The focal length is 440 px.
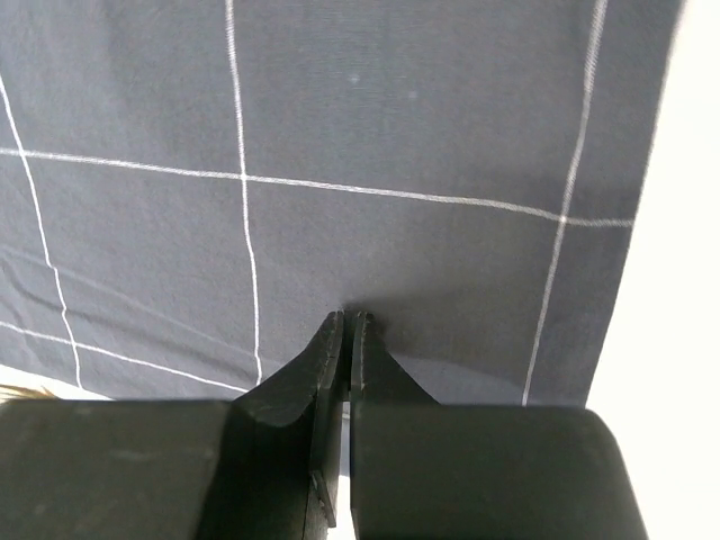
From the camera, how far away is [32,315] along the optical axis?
0.207 m

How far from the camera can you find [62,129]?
15.5 centimetres

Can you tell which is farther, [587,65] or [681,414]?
[681,414]

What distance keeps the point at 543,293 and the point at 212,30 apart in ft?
0.391

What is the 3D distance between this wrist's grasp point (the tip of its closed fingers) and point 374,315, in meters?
0.009

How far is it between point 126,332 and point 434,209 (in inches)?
5.79

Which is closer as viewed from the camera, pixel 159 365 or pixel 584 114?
pixel 584 114

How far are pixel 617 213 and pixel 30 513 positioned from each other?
121mm

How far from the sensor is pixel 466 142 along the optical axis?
0.373ft

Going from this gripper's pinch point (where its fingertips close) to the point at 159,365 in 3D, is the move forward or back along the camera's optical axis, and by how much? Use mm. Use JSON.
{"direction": "forward", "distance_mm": 43}

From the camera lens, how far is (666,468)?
13.5 cm

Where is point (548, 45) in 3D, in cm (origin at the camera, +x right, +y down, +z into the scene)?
(4.1, -5.0, 10.0)

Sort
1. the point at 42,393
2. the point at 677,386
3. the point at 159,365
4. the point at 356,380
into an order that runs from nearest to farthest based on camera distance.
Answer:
the point at 356,380 → the point at 677,386 → the point at 159,365 → the point at 42,393

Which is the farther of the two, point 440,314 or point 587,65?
point 440,314

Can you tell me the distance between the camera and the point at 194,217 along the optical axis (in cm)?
15.3

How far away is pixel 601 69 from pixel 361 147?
0.200 feet

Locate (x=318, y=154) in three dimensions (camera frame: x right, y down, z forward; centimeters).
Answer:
(-1.5, -3.3, 12.8)

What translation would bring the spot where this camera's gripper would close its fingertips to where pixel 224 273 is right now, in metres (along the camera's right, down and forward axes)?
(-0.047, -0.016, 0.010)

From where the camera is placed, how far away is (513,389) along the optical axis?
0.140 metres

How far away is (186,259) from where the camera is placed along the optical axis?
162mm

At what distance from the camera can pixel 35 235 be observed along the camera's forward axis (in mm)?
183

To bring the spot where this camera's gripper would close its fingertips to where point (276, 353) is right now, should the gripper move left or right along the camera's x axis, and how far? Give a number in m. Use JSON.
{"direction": "left", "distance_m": 0.030}

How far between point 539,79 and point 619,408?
0.322 ft

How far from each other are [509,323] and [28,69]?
17.9cm

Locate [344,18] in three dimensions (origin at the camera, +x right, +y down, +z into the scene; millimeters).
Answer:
(-6, -62, 110)

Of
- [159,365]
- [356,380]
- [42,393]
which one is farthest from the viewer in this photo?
[42,393]

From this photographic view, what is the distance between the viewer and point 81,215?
17.0 cm
